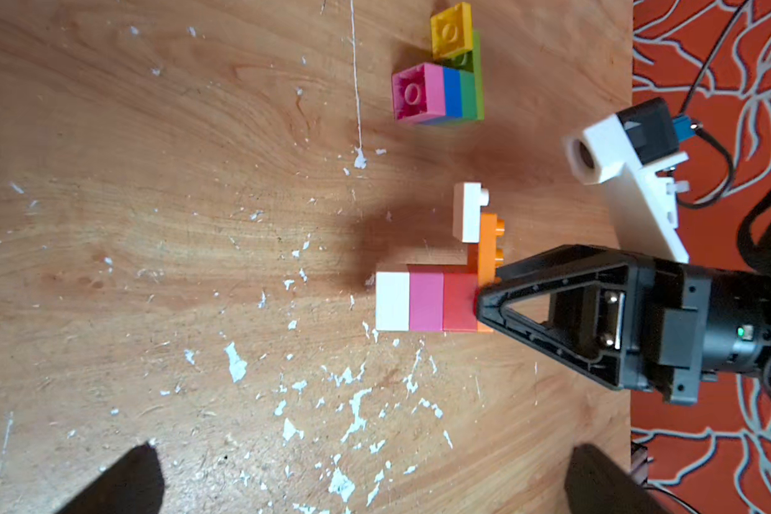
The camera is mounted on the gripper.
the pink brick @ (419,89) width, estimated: 4 cm.
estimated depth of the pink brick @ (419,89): 29 cm.
